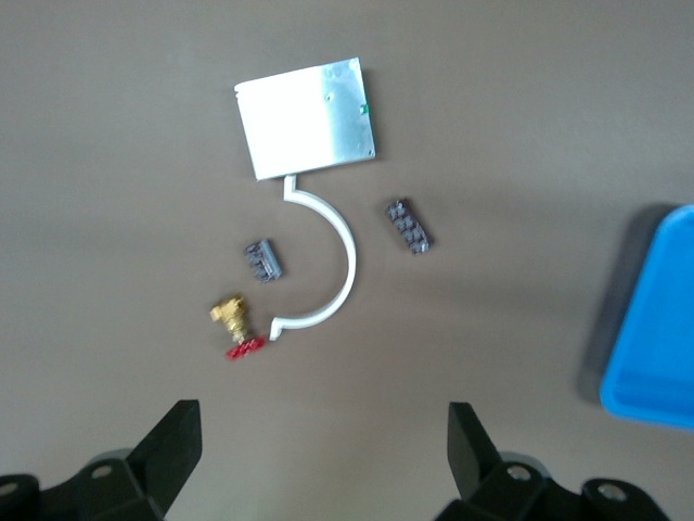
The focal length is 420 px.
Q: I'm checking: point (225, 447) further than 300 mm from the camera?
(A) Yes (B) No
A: A
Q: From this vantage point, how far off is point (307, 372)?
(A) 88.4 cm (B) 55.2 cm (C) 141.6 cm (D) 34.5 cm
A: B
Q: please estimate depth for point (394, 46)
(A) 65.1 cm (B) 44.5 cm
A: B
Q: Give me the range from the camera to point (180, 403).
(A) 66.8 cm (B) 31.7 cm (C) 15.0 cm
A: C
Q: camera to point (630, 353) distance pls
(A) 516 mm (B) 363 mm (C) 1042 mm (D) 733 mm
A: A
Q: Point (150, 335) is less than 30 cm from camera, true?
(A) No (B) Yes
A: A
